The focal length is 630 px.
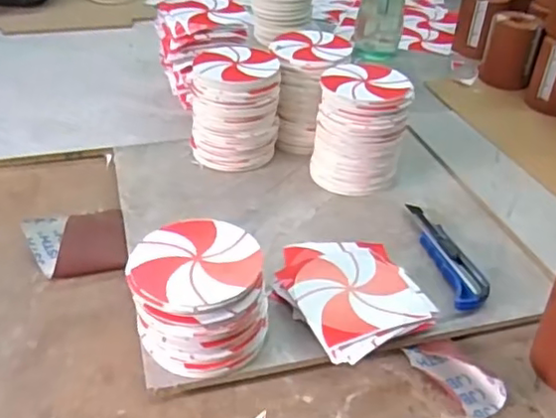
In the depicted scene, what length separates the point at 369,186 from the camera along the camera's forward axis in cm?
72.3

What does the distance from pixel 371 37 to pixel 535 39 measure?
0.250 meters

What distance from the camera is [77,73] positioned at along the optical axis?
0.965 metres

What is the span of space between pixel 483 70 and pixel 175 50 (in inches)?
19.40

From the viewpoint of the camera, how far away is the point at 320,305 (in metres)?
0.540

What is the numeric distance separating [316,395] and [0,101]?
2.105 feet

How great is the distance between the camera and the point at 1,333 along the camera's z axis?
1.857 ft

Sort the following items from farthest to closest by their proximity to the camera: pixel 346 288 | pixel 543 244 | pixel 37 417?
pixel 543 244 > pixel 346 288 > pixel 37 417

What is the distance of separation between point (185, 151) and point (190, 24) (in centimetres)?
17.7

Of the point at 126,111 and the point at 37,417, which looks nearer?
the point at 37,417

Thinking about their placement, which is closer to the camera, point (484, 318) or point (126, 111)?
point (484, 318)

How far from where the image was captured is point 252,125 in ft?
2.406

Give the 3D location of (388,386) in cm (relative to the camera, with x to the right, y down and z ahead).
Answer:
(9.3, 14.9, 52.7)

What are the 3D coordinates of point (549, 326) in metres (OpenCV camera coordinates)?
(0.225, 0.097, 0.520)

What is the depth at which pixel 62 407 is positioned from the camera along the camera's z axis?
0.505m

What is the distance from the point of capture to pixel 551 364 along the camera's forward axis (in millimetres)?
524

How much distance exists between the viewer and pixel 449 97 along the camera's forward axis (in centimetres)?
96.0

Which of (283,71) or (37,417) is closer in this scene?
(37,417)

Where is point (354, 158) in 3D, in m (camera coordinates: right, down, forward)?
(0.086, -0.056, 0.700)

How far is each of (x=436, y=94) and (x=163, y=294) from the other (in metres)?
0.651

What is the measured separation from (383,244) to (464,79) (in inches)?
18.33

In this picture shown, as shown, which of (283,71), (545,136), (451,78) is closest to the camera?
(283,71)

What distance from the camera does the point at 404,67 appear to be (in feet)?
3.457
